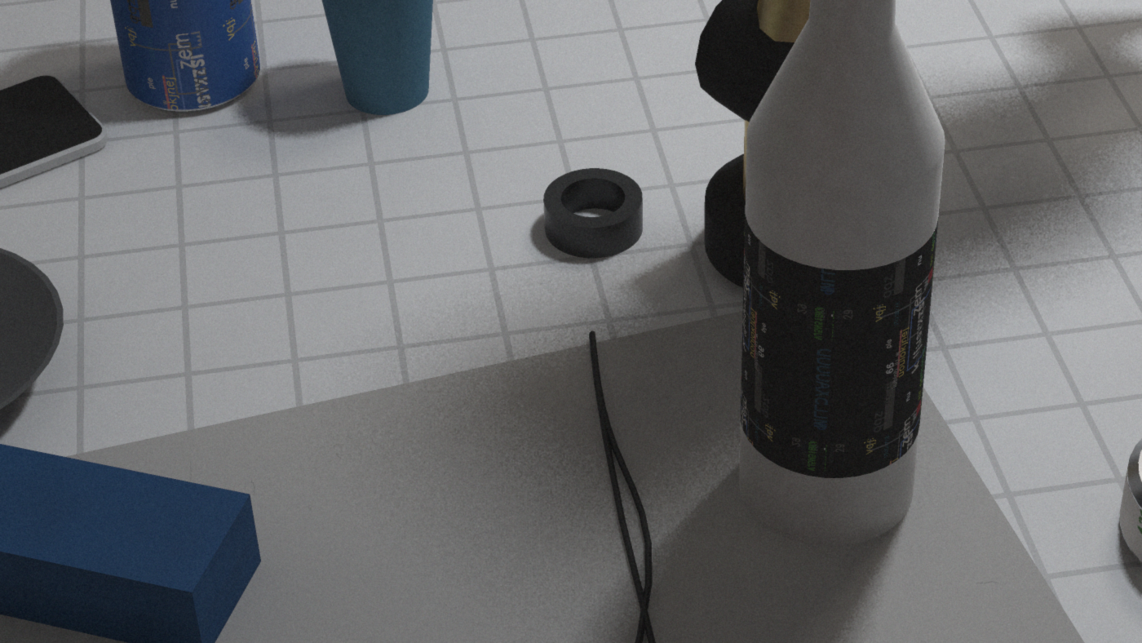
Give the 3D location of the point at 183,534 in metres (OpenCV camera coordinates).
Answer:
(-0.158, 0.087, 0.936)

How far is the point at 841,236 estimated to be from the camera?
2.848ft

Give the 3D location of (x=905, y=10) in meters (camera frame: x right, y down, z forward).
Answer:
(0.190, -0.176, 1.299)

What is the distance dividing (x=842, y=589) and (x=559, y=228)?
10.37 inches

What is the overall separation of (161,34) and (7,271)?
0.17 metres

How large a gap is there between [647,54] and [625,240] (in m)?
0.18

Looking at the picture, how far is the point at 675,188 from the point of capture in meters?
1.18

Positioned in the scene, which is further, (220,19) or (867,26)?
(220,19)

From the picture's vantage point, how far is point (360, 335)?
3.589 feet

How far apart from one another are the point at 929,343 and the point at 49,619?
1.379 ft

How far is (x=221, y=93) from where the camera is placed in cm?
123.6

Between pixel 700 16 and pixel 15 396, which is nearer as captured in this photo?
pixel 15 396

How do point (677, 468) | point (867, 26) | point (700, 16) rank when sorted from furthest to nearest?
point (700, 16), point (677, 468), point (867, 26)

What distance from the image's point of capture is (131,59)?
1.23 meters

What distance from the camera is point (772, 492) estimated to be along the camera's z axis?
96.9 cm

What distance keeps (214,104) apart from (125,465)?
0.28m

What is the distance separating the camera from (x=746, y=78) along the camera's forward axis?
1046 mm

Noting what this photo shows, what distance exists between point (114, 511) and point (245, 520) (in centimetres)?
5.4

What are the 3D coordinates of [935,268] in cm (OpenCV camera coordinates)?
(17.8, -2.6, 112.0)

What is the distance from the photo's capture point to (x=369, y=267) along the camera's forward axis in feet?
3.72

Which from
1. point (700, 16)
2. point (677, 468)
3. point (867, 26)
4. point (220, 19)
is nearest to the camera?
point (867, 26)

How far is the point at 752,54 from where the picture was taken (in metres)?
1.04
